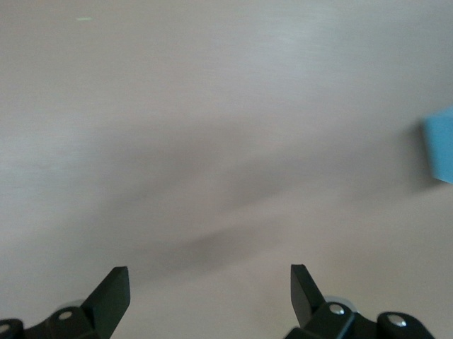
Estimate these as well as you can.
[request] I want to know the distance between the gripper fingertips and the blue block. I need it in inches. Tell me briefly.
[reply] Close to 8.0 in.
